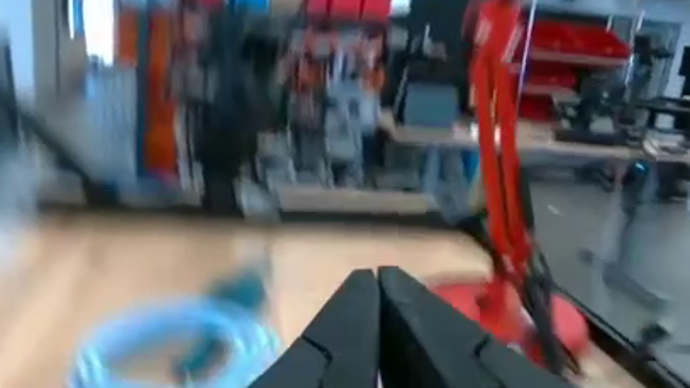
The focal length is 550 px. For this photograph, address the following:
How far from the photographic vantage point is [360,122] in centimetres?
248.7

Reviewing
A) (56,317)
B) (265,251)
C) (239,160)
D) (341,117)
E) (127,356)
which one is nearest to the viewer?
(127,356)

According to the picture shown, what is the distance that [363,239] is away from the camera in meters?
0.753

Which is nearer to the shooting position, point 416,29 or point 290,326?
point 290,326

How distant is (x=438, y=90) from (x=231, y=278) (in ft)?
6.728

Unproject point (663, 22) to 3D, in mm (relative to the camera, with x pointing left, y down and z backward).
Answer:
(-2857, -1540, -5043)

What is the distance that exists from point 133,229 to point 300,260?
0.221 metres

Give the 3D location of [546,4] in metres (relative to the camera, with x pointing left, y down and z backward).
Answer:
(-1.894, -1.792, -5.257)

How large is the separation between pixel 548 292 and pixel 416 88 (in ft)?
6.706

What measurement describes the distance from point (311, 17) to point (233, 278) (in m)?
2.019

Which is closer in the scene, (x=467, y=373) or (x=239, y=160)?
(x=467, y=373)

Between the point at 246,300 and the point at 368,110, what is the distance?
2.029 metres

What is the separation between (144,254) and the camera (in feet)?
2.013

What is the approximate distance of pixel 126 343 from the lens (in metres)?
0.418

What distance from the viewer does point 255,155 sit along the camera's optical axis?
0.764 meters

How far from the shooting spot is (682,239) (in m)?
4.064

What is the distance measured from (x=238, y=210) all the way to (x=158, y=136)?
2365 mm

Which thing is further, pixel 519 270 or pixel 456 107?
pixel 456 107

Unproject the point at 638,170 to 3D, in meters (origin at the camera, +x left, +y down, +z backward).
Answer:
(-1.494, -0.121, -2.866)

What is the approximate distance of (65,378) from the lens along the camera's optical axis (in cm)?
38.3

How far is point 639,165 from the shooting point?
111.46 inches

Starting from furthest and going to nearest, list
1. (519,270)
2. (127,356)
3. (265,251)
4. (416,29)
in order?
(416,29) → (265,251) → (519,270) → (127,356)

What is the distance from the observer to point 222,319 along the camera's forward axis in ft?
1.456
